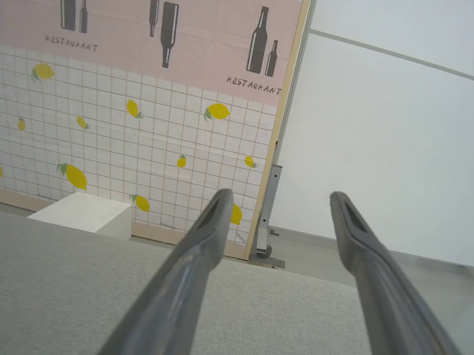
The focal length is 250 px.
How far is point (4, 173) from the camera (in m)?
0.918
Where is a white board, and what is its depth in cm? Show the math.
Location: (409, 137)
Edges: (393, 250), (442, 71)
Span in the image = √((442 − 393)² + (250 − 71)²) = 186 px
Physical span ≈ 79.4 cm
Depth = focal length × physical span / span in the image = 250 × 79.4 / 186 = 106.7 cm
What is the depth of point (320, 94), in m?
0.962
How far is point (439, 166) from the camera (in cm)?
103.5
